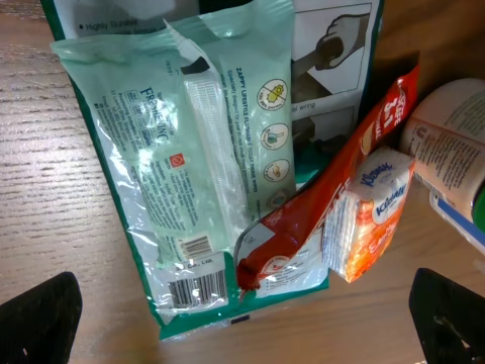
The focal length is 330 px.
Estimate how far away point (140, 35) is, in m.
0.11
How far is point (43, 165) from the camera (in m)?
0.15
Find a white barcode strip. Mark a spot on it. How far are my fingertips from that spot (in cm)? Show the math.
Where the fingertips would meet: pixel (238, 300), depth ≈ 9.5 cm
White barcode strip: pixel (198, 291), depth ≈ 21.8 cm
Ahead = object depth - fingertip depth = 21.8 - 9.5 = 12.3 cm
Right of the fingertips ≈ -2.7 cm
Down from the fingertips ≈ 3.9 cm
Total distance = sqrt(ahead^2 + right^2 + down^2) = sqrt(12.3^2 + (-2.7)^2 + 3.9^2) = 13.2 cm
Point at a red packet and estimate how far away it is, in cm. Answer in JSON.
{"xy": [275, 238], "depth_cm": 14.2}
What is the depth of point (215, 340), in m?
0.29
